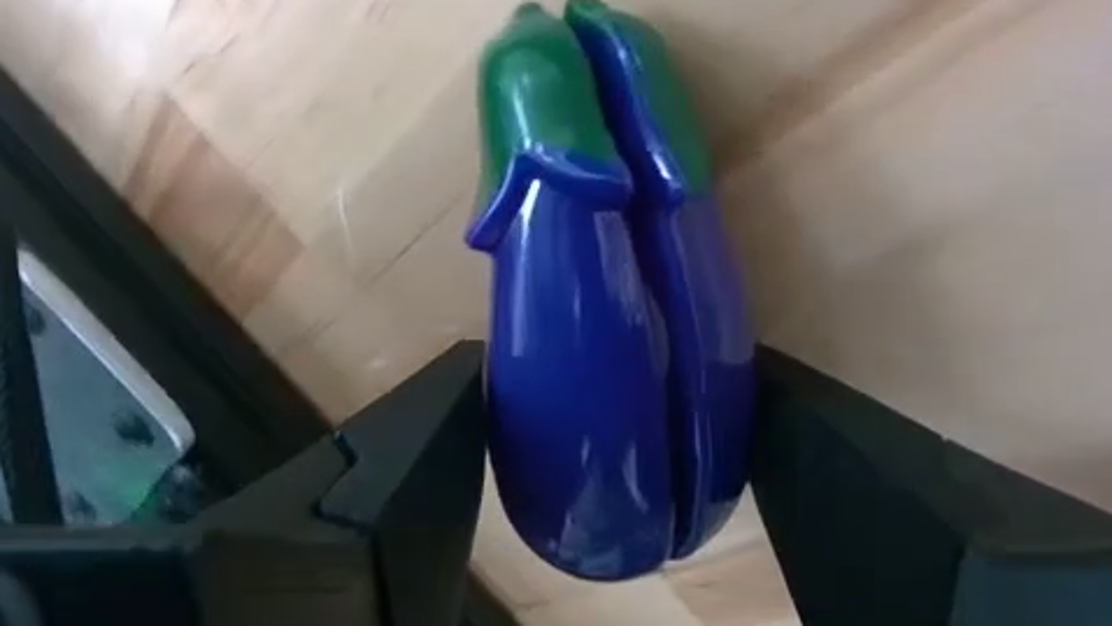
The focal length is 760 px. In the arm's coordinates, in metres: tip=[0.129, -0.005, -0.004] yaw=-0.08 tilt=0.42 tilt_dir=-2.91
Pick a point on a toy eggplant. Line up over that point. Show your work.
Toy eggplant: at (610, 340)
Spot straight below the gripper: (615, 373)
Error right in the picture ≈ 0.005 m
Error up in the picture ≈ 0.021 m
Picture right, in the arm's axes = (cos(yaw), sin(yaw)) = (cos(-0.08), sin(-0.08)) = (0.997, -0.080)
Picture up, in the arm's axes = (-sin(yaw), cos(yaw)) = (0.080, 0.997)
Move = error right × picture right + error up × picture up = 0.005 × (0.997, -0.080) + 0.021 × (0.080, 0.997) = (0.007, 0.021) m
Goal = tip + move = (0.129, -0.005) + (0.007, 0.021) = (0.136, 0.016) m
Length of the move = √(0.007² + 0.021²) = 0.022 m
Lined up already (within 0.02 m)? 0.022 ≥ 0.02, so no
